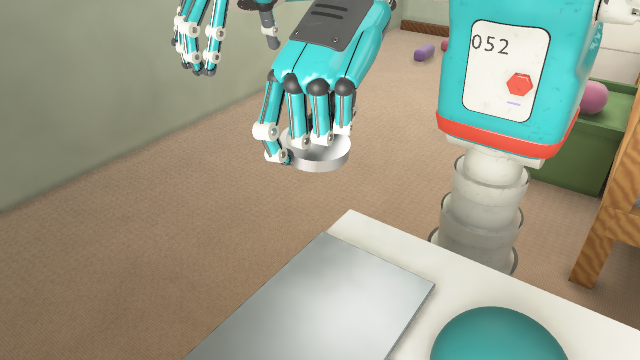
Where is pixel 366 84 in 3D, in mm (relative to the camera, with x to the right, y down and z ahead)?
(312, -642, 2917)

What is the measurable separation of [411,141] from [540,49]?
1.768 meters

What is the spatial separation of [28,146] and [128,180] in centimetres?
40.1

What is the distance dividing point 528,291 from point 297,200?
143.6 centimetres

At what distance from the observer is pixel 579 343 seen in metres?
0.381

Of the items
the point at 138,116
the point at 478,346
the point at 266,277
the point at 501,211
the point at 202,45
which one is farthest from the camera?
the point at 202,45

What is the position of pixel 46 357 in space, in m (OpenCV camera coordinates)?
(-0.770, 0.500, 1.223)

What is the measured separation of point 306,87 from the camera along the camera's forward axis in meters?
0.223

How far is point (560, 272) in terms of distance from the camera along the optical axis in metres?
1.483

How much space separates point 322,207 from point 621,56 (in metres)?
2.156

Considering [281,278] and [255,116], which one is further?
[255,116]

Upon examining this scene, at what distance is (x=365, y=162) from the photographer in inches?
82.12

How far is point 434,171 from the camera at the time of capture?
6.615 feet

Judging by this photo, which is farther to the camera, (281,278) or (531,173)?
(531,173)

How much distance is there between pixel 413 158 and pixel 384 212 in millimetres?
466

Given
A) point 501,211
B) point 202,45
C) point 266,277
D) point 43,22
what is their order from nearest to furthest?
point 501,211, point 266,277, point 43,22, point 202,45

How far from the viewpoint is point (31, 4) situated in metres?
1.619

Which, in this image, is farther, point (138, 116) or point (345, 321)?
point (138, 116)

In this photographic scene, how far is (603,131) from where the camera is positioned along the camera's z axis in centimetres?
168.9

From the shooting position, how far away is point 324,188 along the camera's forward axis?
190.6cm

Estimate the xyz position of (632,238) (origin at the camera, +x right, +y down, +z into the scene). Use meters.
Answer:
(0.907, 0.170, 1.261)

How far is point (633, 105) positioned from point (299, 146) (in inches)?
83.41

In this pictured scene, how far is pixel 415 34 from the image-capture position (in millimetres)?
3910
